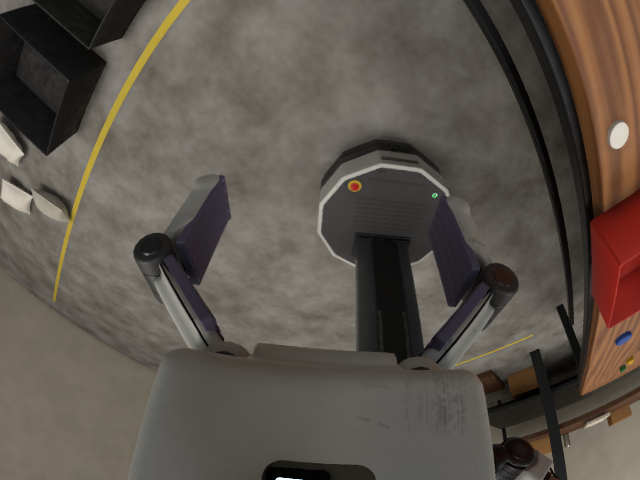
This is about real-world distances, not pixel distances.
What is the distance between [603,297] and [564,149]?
0.997 m

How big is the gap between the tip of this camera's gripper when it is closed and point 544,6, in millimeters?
412

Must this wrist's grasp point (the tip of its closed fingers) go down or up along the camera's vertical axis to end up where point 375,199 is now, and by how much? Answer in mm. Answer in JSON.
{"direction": "up", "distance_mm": 134}

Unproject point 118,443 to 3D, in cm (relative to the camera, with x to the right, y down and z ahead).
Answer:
(-265.9, 268.5, 269.3)

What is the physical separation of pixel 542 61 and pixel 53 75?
1.879 meters

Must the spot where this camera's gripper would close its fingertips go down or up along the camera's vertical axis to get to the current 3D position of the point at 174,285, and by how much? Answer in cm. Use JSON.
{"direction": "down", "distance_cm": 3.0}

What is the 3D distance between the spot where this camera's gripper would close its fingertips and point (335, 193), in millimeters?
970

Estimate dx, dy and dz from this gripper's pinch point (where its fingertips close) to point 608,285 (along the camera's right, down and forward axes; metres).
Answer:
(0.591, 0.110, 0.278)

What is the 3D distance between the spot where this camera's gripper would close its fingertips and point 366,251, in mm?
1037

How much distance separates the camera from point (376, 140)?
1143 mm

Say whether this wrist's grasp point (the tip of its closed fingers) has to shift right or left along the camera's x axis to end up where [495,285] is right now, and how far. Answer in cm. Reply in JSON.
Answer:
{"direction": "right", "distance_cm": 5.3}

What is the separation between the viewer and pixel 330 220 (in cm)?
118.2

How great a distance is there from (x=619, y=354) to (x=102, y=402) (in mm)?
5087

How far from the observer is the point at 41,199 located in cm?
136.5

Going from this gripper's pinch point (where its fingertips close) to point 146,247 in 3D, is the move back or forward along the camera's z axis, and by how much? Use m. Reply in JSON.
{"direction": "back", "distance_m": 0.045}

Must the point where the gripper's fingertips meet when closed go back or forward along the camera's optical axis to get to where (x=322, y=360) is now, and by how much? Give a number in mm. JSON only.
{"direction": "back", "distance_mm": 75}

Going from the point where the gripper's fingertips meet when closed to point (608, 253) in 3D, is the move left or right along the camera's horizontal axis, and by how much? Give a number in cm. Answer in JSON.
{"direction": "right", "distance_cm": 52.0}

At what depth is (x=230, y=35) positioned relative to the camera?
911 mm

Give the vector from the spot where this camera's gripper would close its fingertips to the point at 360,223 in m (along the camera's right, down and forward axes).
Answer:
(0.155, -0.049, 1.047)

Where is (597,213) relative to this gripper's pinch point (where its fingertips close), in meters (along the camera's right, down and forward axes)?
(0.569, -0.038, 0.298)
